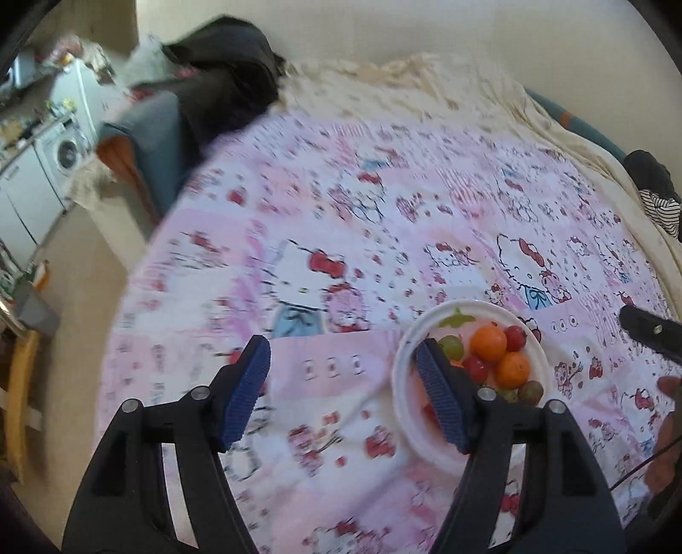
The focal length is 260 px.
[request] I'd like the distance from the camera to pixel (378, 229).
A: 36 cm
B: 14 cm
C: 23 cm
[reply] A
[request] I'd like the distance from the camera to pixel (448, 175).
A: 46 cm
B: 64 cm
C: 33 cm
[reply] A
[request] I'd like the distance from the camera to pixel (411, 135).
A: 60 cm
B: 114 cm
[reply] A
[request] I'd like the distance from the camera to pixel (440, 229).
A: 79 cm
B: 38 cm
C: 166 cm
[reply] B
[request] I'd like the distance from the camera to pixel (295, 493).
A: 16 cm
B: 8 cm
C: 4 cm
D: 2 cm
[reply] A
[request] I'd like the distance from the camera to pixel (267, 414).
A: 20 cm
B: 36 cm
[reply] A
[request] What's the depth of pixel (484, 81) in this frame?
A: 131 cm
B: 92 cm
[reply] B
[request] Report the point-to-point distance between pixel (448, 175) and pixel (411, 135).
A: 22 cm
B: 16 cm
[reply] A
